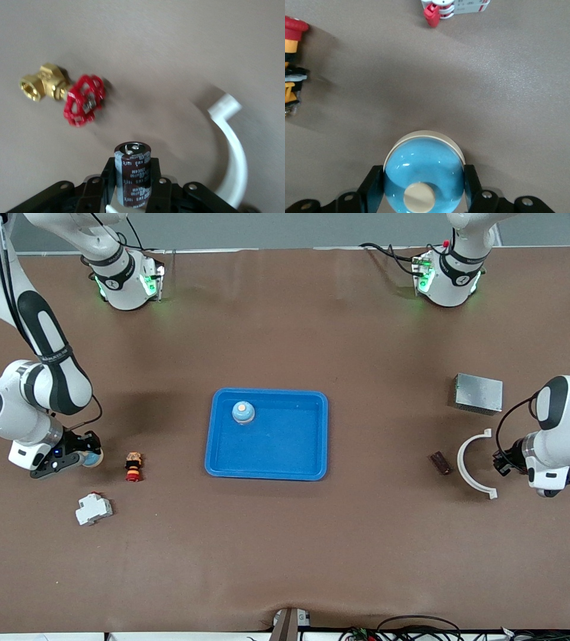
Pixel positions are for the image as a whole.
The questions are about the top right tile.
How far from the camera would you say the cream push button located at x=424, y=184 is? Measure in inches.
5.1 inches.
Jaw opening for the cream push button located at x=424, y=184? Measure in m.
0.019 meters.
